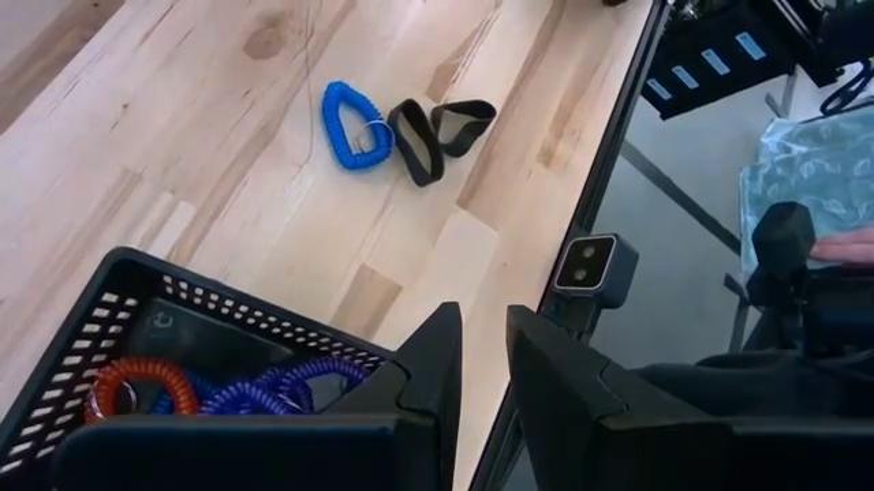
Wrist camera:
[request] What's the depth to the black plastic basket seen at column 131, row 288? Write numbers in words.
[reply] Twenty centimetres
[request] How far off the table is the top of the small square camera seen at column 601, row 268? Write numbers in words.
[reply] Five centimetres
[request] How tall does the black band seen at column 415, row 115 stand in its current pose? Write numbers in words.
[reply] Two centimetres
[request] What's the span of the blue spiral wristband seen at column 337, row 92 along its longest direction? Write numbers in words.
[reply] Six centimetres
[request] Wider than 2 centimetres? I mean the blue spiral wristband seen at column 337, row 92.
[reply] Yes
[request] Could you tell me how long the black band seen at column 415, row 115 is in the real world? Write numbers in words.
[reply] Five centimetres
